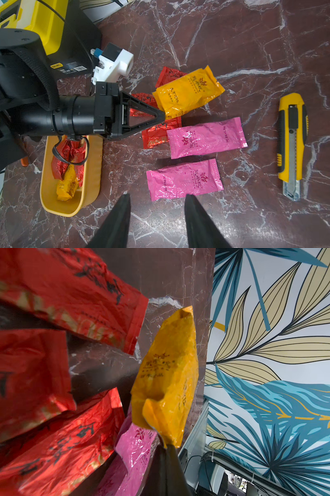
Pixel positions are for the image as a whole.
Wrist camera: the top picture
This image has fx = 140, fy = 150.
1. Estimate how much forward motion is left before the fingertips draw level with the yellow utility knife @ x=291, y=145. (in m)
0.122 meters
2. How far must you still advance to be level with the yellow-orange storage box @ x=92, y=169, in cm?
20.3 centimeters
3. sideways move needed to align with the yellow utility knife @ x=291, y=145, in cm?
Right by 21.3 centimeters
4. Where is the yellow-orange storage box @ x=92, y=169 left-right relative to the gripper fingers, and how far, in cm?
Left by 16.5 centimeters
